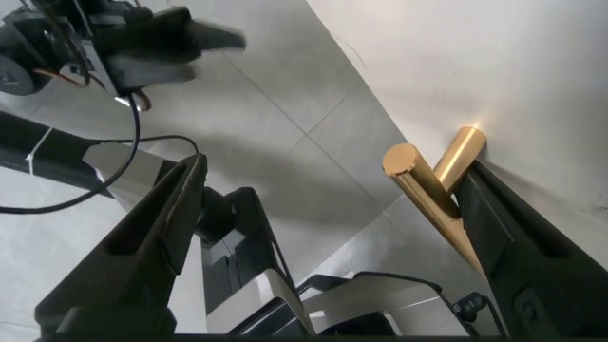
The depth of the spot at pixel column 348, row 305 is 33.8 in.
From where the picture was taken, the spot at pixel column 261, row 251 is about 24.7 in away.
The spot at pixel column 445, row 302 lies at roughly 27.2 in from the camera.
